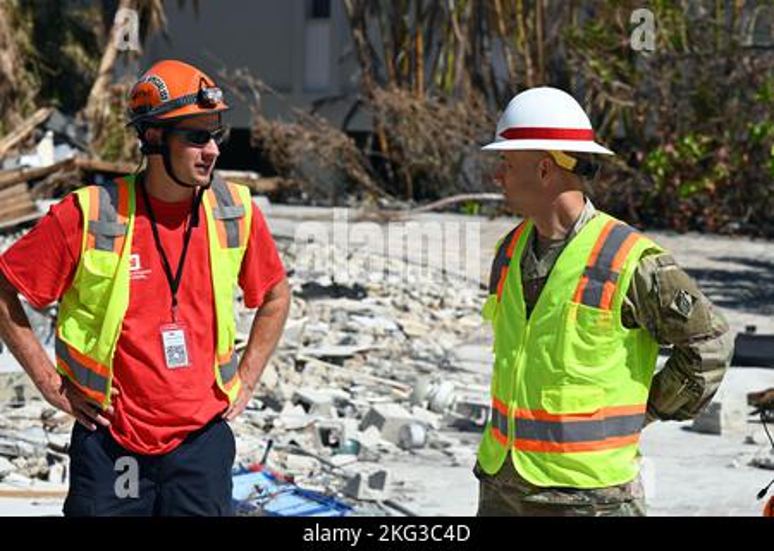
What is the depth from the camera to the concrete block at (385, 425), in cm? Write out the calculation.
Opposite edges: (370, 407), (410, 424)
True size parallel to the image plane ≈ 24.6 cm
Size in pixels = √((410 − 370)² + (424 − 407)²) = 43 px
Focal length ≈ 2230 px
Depth = focal length × true size ÷ size in pixels = 2230 × 24.6 ÷ 43 = 1275.8 cm
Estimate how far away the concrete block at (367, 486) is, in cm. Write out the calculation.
Opposite edges: (345, 484), (390, 484)
True size parallel to the image plane ≈ 21.1 cm
Size in pixels = 390 − 345 = 45 px
Depth = focal length × true size ÷ size in pixels = 2230 × 21.1 ÷ 45 = 1045.6 cm
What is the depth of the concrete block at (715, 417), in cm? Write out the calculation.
Opposite edges: (692, 420), (745, 423)
True size parallel to the image plane ≈ 31.3 cm
Size in pixels = √((745 − 692)² + (423 − 420)²) = 53 px
Depth = focal length × true size ÷ size in pixels = 2230 × 31.3 ÷ 53 = 1317.0 cm
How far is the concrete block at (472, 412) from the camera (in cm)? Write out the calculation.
Opposite edges: (456, 403), (488, 417)
True size parallel to the image plane ≈ 21.0 cm
Size in pixels = √((488 − 456)² + (417 − 403)²) = 35 px
Depth = focal length × true size ÷ size in pixels = 2230 × 21.0 ÷ 35 = 1338.0 cm
